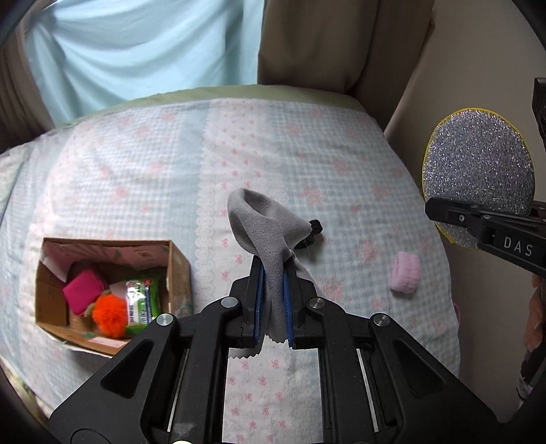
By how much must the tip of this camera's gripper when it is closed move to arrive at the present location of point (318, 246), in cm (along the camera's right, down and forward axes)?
(8.2, 3.4, 24.8)

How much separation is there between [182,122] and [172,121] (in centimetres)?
3.6

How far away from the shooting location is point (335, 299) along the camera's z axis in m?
0.329

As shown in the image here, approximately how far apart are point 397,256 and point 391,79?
0.662 metres

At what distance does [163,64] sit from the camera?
674 mm

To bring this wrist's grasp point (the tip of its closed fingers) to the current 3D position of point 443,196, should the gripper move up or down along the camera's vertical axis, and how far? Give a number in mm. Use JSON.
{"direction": "up", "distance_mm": 44}

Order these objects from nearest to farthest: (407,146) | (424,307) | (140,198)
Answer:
(424,307) → (140,198) → (407,146)

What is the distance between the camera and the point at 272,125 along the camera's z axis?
53.2cm

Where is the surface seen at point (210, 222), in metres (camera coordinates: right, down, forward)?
(-0.120, 0.026, 0.387)

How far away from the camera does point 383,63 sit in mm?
555

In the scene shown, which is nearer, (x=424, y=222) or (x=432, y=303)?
(x=432, y=303)

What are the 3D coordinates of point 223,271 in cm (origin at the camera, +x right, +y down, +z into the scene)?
(-8.7, 10.8, 34.3)

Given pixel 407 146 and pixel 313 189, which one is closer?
pixel 313 189

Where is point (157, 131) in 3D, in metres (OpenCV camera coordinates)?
(-0.324, -0.215, 0.495)

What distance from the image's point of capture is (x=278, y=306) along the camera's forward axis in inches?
3.93

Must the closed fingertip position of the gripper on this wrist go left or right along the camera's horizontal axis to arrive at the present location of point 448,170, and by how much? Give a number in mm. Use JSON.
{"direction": "right", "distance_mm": 133}

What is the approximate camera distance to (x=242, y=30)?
0.628m

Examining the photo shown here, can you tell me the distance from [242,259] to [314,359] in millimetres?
217

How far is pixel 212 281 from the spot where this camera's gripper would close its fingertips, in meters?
0.246

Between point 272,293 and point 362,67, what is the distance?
0.804 meters

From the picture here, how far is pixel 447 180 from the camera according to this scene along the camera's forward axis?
0.395ft

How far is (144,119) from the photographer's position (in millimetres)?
516

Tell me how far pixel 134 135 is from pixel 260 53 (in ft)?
1.652

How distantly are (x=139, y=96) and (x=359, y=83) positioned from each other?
1.009m

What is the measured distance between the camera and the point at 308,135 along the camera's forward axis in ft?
1.724

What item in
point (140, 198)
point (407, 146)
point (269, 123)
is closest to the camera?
point (140, 198)

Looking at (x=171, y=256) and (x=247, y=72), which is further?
(x=247, y=72)
